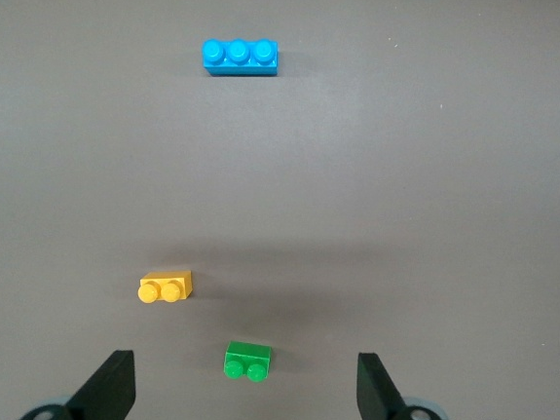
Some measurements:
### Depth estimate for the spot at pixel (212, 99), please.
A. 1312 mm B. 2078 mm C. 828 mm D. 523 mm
D

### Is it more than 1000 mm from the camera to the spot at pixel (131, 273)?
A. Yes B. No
B

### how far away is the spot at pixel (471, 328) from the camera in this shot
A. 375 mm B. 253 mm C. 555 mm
C

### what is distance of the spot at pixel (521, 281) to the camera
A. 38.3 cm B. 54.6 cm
B

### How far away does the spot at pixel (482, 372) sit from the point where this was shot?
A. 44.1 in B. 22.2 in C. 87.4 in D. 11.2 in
B

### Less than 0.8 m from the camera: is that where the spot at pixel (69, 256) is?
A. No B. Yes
B

